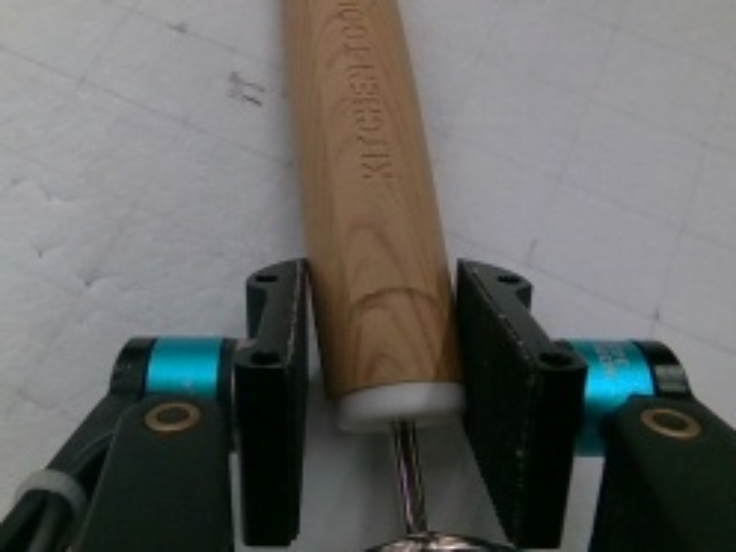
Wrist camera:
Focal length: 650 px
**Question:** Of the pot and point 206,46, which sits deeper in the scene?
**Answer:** no pot visible

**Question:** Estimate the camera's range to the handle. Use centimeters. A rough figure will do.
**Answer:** 10

